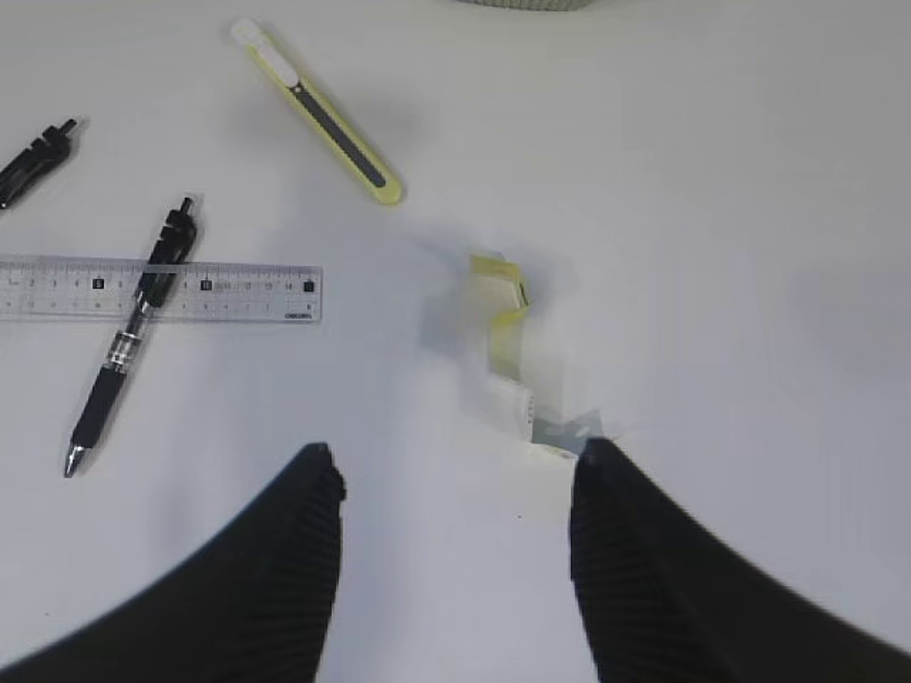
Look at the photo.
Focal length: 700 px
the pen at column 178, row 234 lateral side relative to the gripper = left
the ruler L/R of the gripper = left
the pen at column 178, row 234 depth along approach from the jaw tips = 24.4 centimetres
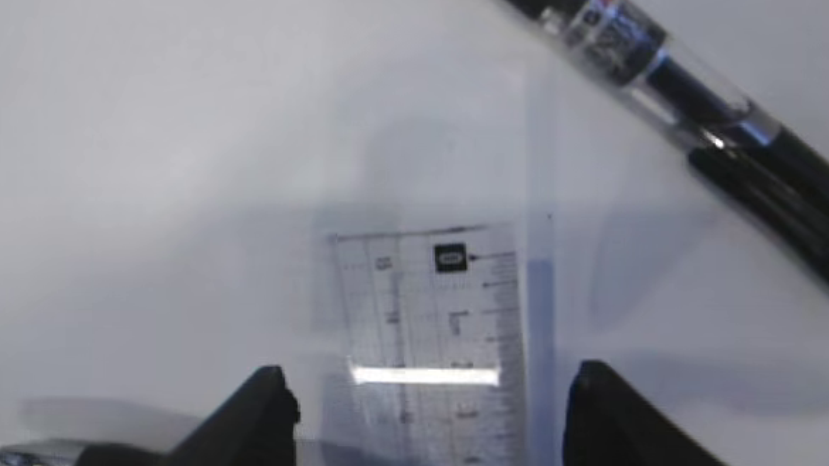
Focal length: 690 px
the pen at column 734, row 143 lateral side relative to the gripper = right
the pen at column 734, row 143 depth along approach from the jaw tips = 1.0 centimetres
